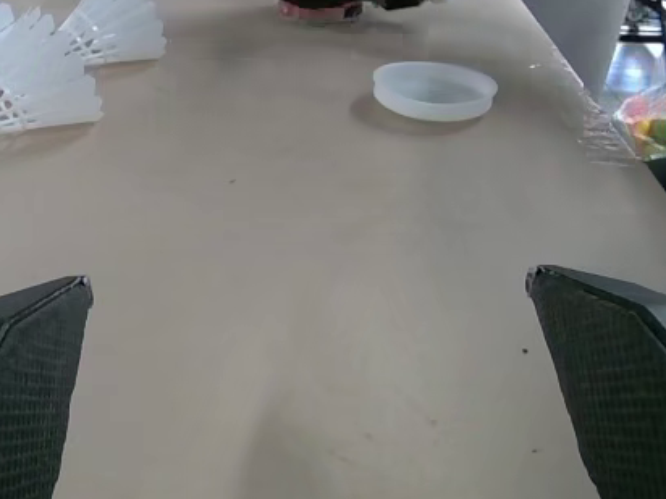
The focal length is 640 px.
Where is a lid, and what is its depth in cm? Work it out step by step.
Location: (435, 91)
Opposite edges: (372, 92), (495, 92)
Span in the image = 495 - 372 = 123 px
Actual span ≈ 7.3 cm
Depth = focal length · actual span / span in the image = 640 · 7.3 / 123 = 38.0 cm
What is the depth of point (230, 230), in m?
0.250
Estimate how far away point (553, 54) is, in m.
0.445
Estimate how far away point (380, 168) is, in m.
0.298
